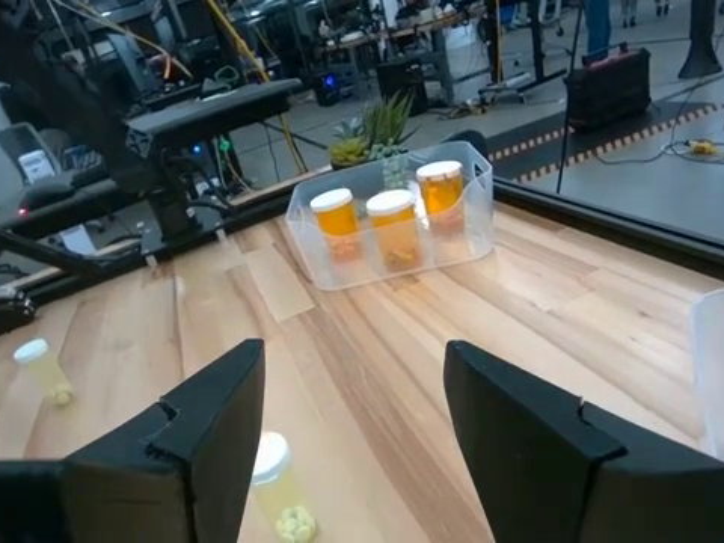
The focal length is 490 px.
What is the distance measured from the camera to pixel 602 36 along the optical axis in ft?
12.36

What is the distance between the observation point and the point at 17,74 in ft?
1.60

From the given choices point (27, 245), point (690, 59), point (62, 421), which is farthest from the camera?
point (690, 59)

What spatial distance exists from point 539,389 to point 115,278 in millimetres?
726

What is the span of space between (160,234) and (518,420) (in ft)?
2.42

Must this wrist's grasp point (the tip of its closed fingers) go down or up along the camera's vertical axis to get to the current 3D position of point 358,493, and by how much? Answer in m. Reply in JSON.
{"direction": "down", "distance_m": 0.108}

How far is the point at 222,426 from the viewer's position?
6.9cm

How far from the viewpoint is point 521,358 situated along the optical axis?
34.6 cm

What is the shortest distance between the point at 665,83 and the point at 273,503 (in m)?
4.42

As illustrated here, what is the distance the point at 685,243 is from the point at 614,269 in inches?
1.99

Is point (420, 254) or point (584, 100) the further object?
point (584, 100)

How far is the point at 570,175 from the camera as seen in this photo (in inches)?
108.77

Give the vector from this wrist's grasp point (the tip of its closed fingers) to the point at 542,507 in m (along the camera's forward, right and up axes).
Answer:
(-0.037, 0.026, -0.015)

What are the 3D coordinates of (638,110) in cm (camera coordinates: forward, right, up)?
(329.4, 176.6, 103.1)

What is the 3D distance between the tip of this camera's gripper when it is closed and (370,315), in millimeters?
330

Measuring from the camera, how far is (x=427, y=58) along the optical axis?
441.4 cm

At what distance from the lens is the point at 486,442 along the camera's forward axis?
0.290 feet

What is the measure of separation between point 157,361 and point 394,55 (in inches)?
178.68

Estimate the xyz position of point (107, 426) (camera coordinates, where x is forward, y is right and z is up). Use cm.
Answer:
(38.2, -21.0, -12.8)

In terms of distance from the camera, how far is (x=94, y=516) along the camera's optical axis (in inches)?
1.41

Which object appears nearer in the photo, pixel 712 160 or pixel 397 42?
pixel 712 160

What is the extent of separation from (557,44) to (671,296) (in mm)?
5084

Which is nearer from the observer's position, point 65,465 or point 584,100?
point 65,465

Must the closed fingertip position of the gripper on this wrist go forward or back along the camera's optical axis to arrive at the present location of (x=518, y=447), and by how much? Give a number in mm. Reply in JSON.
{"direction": "back", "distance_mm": 31}

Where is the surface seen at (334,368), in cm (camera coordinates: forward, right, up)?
(38.4, -2.3, -7.7)

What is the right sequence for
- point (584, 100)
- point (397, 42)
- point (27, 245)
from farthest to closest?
point (397, 42)
point (584, 100)
point (27, 245)

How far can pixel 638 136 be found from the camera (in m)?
3.00
